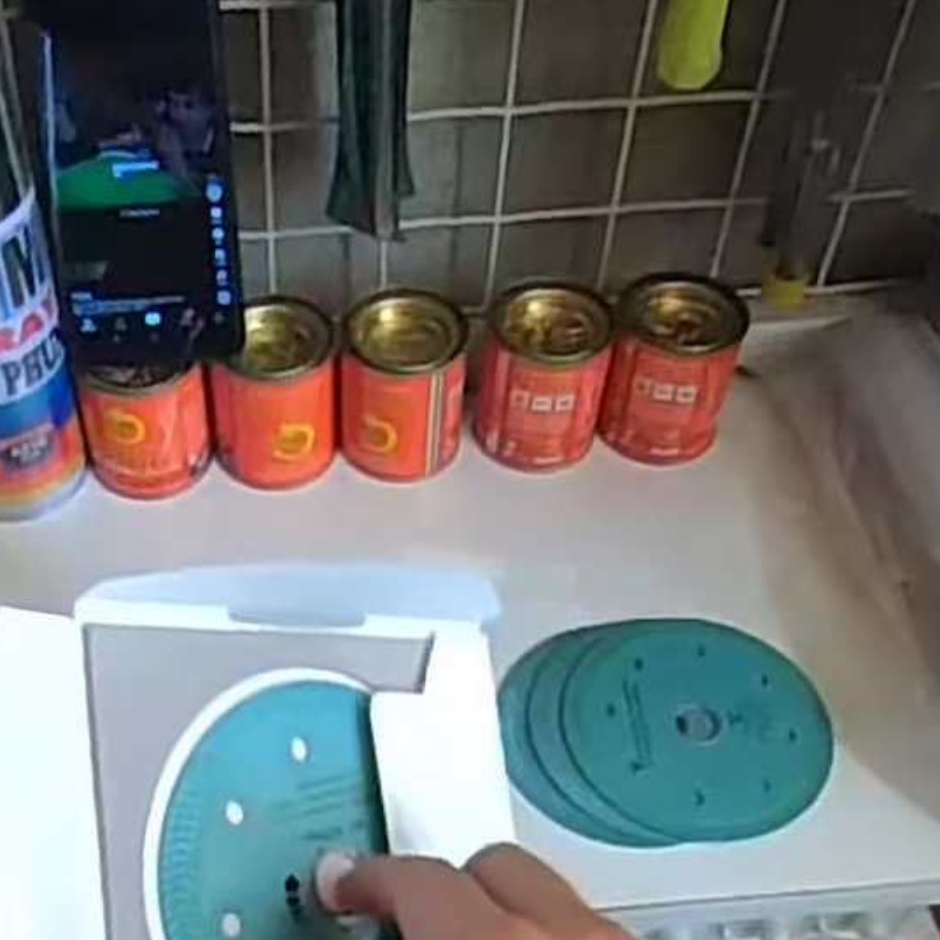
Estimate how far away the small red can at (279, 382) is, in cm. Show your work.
Endpoints: (272, 296), (271, 491)
Actual size ≈ 8.7 cm
Size in pixels = √((272 − 271)² + (491 − 296)²) = 195 px
Focal length ≈ 1360 px
Depth = focal length × actual size / size in pixels = 1360 × 8.7 / 195 = 60.7 cm
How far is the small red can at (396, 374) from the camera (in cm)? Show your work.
Endpoints: (403, 289), (403, 482)
Actual size ≈ 8.6 cm
Size in pixels = 482 − 289 = 193 px
Depth = focal length × actual size / size in pixels = 1360 × 8.6 / 193 = 60.6 cm
